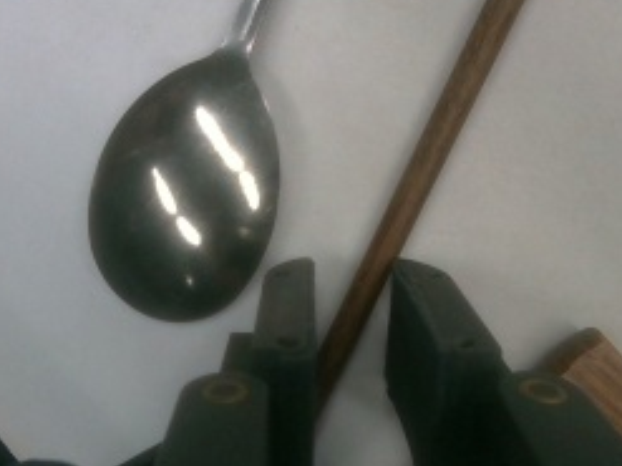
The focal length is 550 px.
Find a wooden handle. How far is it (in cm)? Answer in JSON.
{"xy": [366, 290], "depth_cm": 11.0}
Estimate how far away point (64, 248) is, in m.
0.114
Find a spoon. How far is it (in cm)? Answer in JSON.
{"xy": [185, 190], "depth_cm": 10.6}
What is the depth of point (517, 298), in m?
0.110
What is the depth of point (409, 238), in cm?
11.1
